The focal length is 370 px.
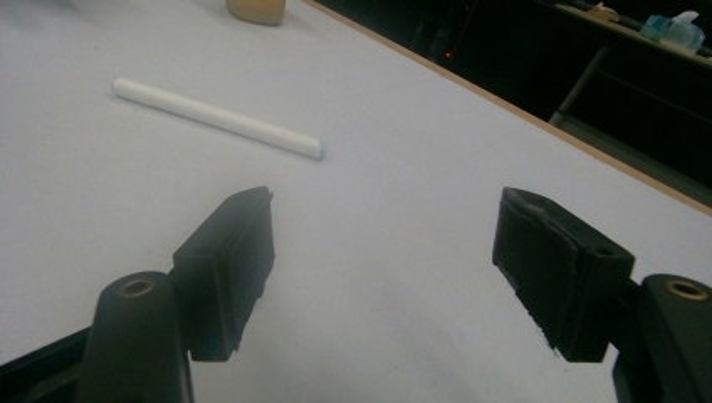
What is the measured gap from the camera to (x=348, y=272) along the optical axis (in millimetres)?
178

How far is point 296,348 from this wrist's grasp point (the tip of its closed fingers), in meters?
0.068

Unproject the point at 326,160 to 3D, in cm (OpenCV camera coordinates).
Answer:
(-1.9, -2.8, 24.8)

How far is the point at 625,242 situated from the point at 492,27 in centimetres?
175.5

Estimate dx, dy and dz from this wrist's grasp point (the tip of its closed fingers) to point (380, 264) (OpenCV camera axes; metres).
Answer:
(0.004, 0.026, 0.076)

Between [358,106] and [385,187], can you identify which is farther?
[358,106]

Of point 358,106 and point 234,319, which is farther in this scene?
point 358,106

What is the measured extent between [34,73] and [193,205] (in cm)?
16.4

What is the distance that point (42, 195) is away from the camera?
0.166 m

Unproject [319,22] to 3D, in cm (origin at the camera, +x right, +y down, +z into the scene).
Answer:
(-5.0, -25.0, 50.9)

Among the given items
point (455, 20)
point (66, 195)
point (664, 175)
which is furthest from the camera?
point (455, 20)

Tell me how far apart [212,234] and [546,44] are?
1.728m

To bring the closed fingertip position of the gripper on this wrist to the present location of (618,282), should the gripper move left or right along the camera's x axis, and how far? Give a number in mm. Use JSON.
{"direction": "right", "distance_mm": 41}

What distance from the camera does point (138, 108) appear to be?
0.239 metres

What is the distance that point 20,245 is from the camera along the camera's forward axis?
0.145 m

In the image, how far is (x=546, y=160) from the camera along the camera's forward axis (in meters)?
0.347

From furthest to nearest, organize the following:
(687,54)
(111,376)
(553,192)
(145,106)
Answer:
1. (687,54)
2. (553,192)
3. (145,106)
4. (111,376)

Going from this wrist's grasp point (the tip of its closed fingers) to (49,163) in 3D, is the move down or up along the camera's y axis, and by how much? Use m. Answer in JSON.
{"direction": "up", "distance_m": 0.025}

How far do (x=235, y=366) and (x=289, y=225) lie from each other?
0.077 m

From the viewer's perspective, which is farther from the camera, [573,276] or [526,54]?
[526,54]

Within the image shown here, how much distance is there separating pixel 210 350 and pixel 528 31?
1.834m

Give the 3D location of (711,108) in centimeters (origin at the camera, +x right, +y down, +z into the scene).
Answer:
(119.9, -31.3, 122.5)

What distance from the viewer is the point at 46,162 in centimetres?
18.2

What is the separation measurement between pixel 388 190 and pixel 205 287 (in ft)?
0.601

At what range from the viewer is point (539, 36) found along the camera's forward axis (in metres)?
1.503

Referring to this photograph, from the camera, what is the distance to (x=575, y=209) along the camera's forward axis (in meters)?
0.289

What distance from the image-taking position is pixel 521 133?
15.16 inches
